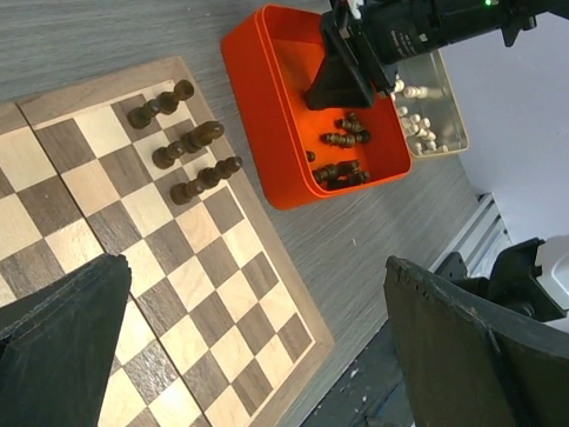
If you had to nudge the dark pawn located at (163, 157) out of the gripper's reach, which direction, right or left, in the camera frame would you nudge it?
left

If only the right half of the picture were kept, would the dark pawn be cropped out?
yes

